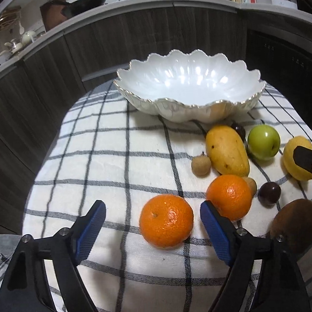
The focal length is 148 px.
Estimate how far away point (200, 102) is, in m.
0.255
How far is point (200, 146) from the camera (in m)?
0.193
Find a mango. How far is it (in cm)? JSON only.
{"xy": [227, 150], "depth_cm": 14.6}
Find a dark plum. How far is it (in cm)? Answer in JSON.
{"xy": [269, 193], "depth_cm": 11.7}
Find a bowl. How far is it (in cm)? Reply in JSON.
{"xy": [187, 83], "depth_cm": 30.4}
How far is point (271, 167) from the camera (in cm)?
15.3
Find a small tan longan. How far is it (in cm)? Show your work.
Position in the image: (200, 165)
Opposite edges: (192, 171), (210, 160)
Span in the image = sqrt((210 - 192)^2 + (171 - 160)^2) = 21 px
Physical span: about 2.4 cm
Depth = focal length * physical span / span in the image = 148 * 2.4 / 21 = 16.9 cm
